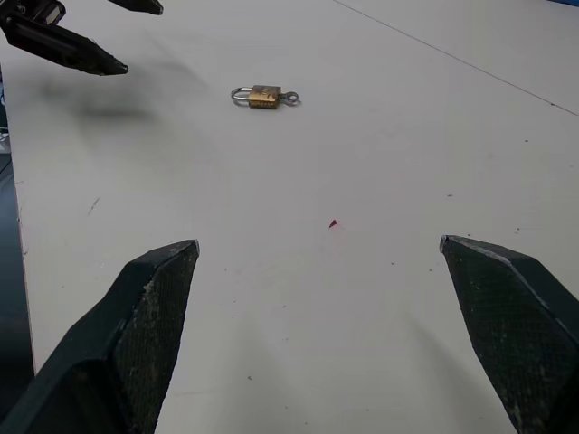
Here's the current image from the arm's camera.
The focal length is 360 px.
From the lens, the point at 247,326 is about 16.3 cm away.
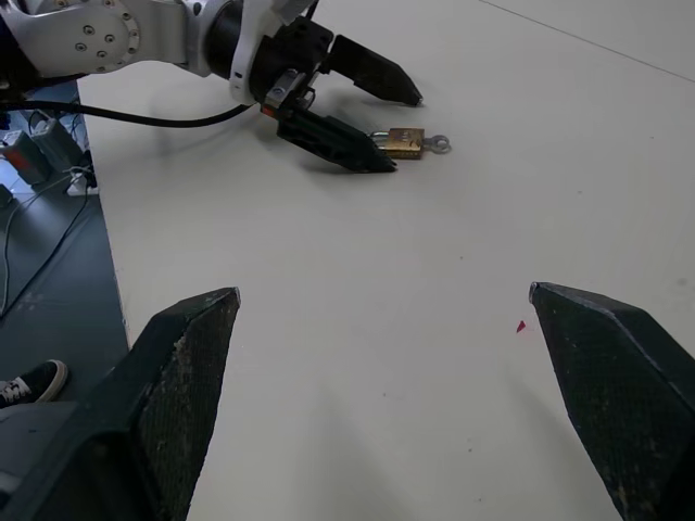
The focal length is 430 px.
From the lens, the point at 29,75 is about 25.5 cm away.
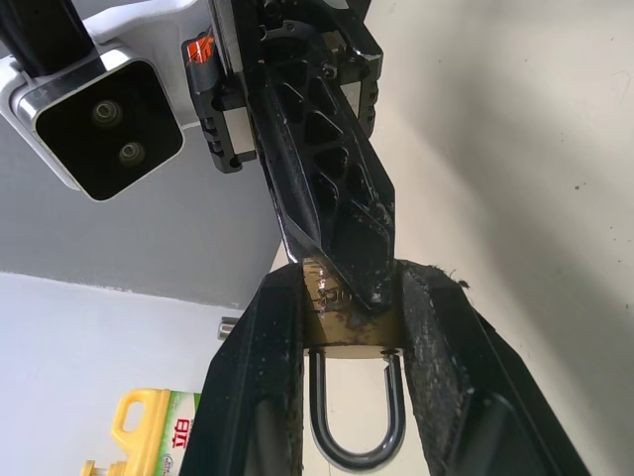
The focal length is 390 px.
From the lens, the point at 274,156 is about 10.5 cm away.
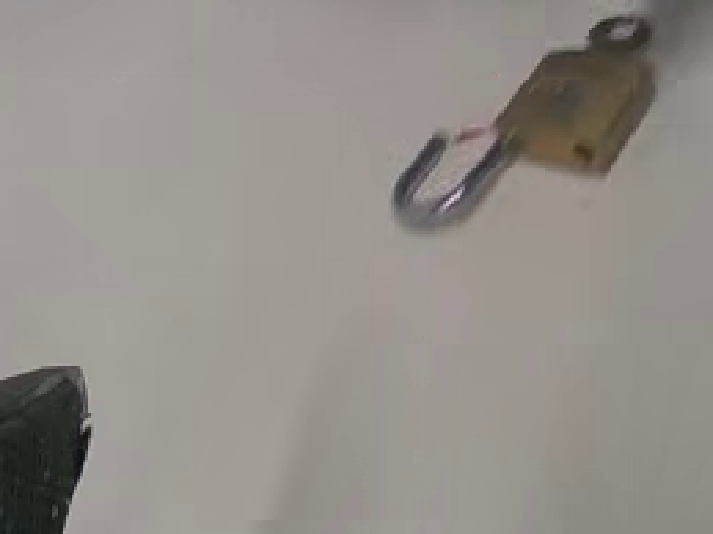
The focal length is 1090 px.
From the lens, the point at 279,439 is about 17.8 cm away.
